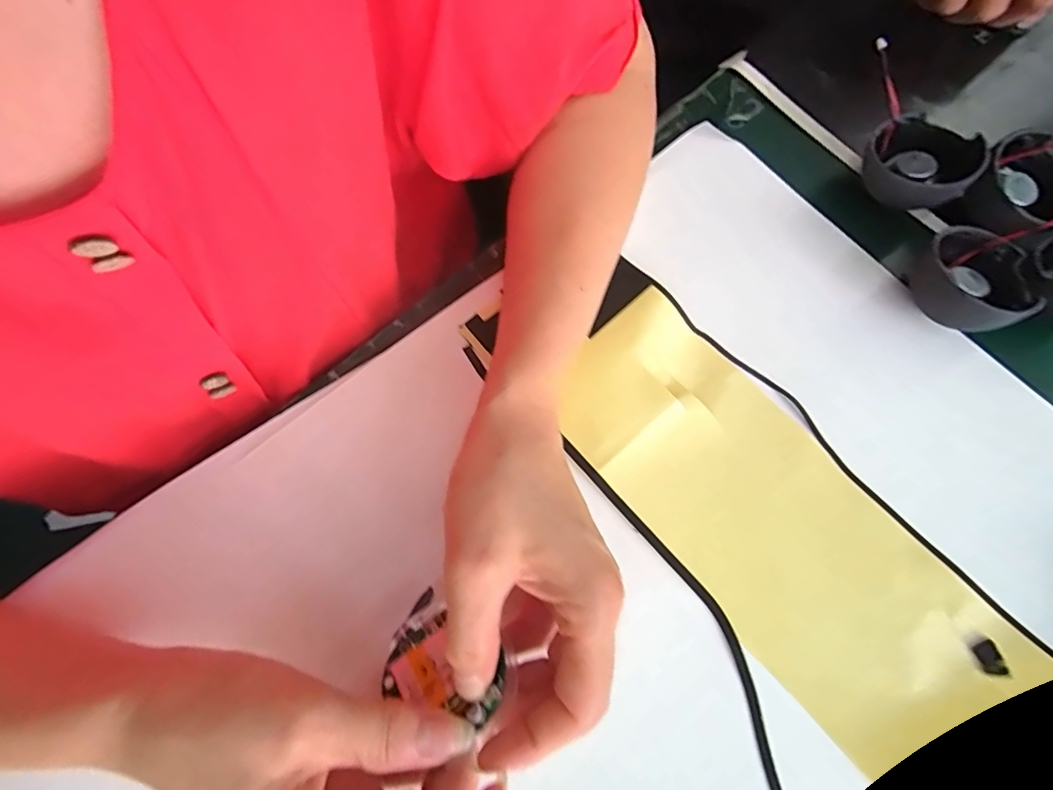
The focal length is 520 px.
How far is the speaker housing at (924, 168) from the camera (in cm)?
32.1
